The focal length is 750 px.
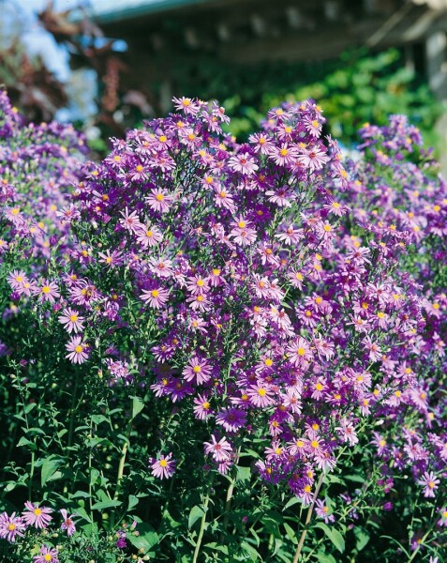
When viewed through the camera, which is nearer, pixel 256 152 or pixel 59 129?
pixel 256 152

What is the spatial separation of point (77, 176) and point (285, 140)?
5.52ft

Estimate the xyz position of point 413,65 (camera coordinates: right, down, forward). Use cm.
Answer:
(183, -208, 726)

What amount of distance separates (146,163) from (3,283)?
28.6 inches

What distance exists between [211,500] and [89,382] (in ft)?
1.86

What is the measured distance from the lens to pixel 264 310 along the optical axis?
2.40m

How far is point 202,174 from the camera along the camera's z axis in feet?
8.40

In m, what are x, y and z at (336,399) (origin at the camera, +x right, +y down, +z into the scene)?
(0.36, 0.38, 2.41)

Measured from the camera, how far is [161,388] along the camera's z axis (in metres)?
2.46

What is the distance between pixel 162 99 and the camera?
27.6 ft

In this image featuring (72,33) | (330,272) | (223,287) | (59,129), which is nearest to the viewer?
(223,287)

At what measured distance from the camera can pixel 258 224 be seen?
2590mm

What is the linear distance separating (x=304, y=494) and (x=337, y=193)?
148cm

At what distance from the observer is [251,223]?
2.56 meters

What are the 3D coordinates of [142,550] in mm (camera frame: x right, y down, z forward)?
(-252, 840, 2355)

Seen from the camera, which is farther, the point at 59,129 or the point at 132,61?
the point at 132,61

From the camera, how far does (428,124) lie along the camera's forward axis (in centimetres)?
696

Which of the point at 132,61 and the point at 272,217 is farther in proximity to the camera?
the point at 132,61

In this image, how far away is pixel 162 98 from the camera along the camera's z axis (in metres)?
8.45

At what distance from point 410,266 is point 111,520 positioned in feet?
5.28

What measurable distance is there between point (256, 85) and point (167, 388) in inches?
231

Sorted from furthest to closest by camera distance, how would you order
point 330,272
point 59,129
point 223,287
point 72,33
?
point 72,33, point 59,129, point 330,272, point 223,287

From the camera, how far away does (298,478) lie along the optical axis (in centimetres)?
241
